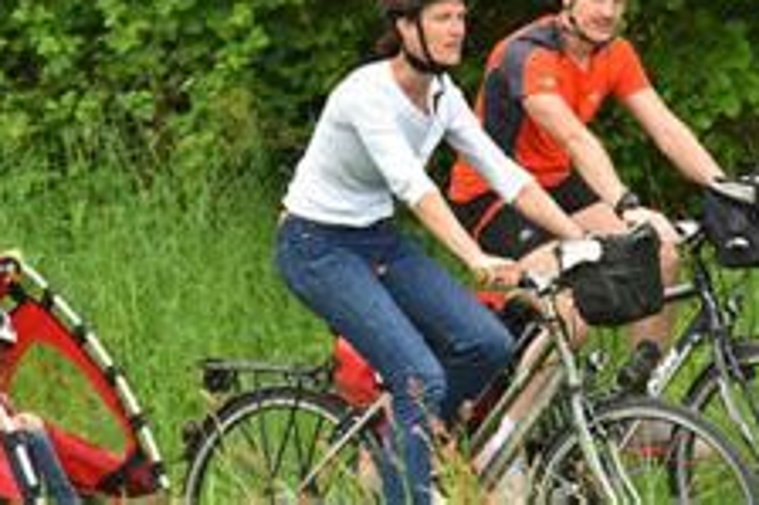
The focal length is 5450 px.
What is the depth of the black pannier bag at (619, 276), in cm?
1433.2
